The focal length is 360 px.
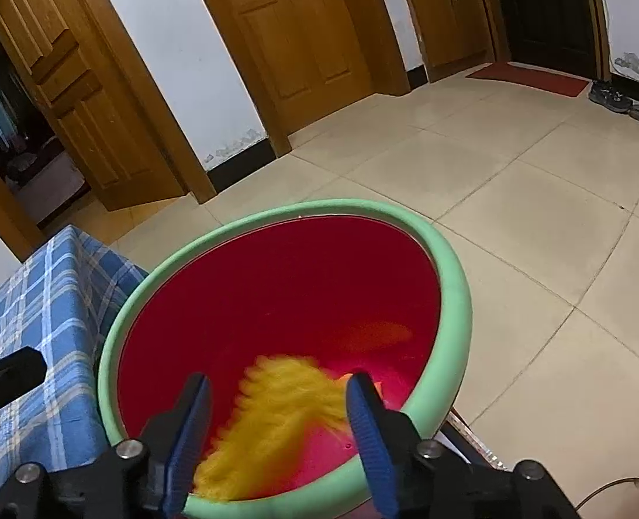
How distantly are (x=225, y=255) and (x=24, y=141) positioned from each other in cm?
416.5

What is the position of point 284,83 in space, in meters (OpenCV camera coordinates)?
(-0.169, -0.979, 1.812)

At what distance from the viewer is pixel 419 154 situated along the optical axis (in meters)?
1.404

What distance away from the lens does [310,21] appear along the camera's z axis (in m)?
1.720

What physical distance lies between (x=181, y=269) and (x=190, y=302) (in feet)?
0.102

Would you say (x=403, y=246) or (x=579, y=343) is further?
(x=579, y=343)

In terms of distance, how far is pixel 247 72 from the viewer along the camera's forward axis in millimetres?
1501

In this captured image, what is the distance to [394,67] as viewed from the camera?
190.4 centimetres

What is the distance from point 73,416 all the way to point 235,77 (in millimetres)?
1632

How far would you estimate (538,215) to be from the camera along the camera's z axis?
37.27 inches

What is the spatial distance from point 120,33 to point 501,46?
2.459 m

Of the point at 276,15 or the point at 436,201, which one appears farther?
the point at 276,15

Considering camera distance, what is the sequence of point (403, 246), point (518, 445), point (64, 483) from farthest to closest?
1. point (518, 445)
2. point (403, 246)
3. point (64, 483)

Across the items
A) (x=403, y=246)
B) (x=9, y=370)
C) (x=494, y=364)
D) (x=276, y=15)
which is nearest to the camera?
(x=9, y=370)

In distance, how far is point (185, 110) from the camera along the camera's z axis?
1421 mm

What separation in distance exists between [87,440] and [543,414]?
0.723 metres

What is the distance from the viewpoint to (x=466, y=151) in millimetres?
1326

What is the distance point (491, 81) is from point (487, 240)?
1551mm

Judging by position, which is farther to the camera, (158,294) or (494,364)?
(494,364)

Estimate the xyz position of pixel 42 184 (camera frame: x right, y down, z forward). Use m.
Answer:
(-2.518, -0.763, 2.543)

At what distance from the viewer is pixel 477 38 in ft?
6.854

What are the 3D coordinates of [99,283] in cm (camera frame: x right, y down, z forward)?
(-31.6, 3.0, 44.8)

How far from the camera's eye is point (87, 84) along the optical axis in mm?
1414
